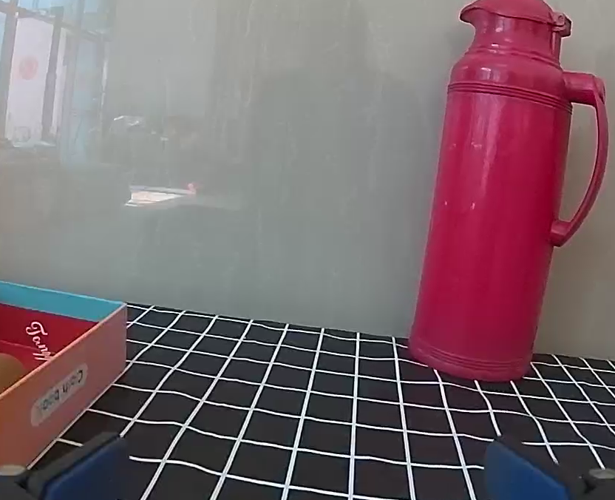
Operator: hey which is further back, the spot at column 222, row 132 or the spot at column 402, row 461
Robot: The spot at column 222, row 132.
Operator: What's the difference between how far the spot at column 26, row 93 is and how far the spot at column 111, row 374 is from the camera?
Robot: 22.1 cm.
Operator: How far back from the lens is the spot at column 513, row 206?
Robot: 48.4 cm.
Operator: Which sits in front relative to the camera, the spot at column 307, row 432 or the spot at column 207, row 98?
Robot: The spot at column 307, row 432.
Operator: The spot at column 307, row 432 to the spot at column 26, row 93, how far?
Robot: 55.6 cm.
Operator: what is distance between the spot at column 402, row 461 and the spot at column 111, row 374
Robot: 23.2 cm.
